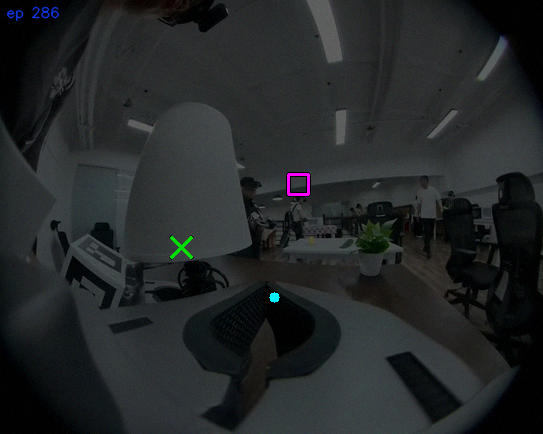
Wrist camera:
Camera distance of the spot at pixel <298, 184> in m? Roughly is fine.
4.6m
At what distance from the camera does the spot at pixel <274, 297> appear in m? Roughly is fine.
0.1m
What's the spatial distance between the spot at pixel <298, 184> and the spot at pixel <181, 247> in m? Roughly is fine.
4.8m
